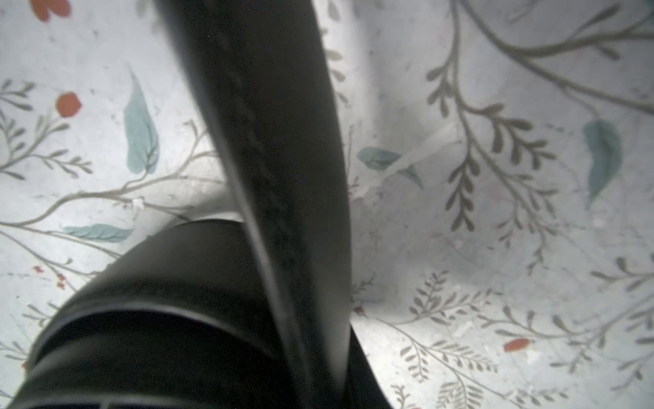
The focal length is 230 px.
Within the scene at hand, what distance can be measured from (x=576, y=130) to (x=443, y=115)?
4.0cm

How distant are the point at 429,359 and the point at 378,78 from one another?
0.115 metres

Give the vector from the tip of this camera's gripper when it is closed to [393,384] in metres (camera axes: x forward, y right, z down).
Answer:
(0.019, 0.037, 0.035)

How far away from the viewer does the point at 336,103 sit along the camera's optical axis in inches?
2.71

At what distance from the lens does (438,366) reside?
0.108 metres

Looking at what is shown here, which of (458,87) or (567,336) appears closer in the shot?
(458,87)

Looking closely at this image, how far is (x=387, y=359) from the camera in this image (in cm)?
10.8

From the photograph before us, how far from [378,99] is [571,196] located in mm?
72

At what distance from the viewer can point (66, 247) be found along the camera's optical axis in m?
0.094

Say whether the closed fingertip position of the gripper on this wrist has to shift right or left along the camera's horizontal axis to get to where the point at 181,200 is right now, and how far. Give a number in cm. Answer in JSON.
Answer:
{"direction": "left", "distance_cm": 5.0}

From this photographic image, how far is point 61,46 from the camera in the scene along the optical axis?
0.068m

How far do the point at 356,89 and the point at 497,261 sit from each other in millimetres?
79

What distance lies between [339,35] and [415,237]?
2.61 inches

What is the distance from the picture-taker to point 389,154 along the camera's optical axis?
7.4cm

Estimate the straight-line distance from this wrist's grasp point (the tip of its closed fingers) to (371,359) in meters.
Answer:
0.034

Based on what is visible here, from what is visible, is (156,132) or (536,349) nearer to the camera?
(156,132)

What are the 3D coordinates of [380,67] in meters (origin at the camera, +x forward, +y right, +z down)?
(0.066, 0.018, -0.036)

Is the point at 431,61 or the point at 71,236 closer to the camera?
the point at 431,61

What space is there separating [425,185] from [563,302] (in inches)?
3.01

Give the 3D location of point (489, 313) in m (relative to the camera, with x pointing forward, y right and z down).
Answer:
(0.095, 0.072, 0.044)

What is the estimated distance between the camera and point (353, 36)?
64 mm

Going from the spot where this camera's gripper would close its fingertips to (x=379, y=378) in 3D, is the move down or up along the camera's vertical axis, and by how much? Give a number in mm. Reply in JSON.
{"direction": "down", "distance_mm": 31}

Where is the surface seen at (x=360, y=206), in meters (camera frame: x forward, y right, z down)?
(0.081, 0.015, 0.002)

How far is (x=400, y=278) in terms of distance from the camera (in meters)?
0.092

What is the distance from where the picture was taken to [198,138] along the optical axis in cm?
7.6
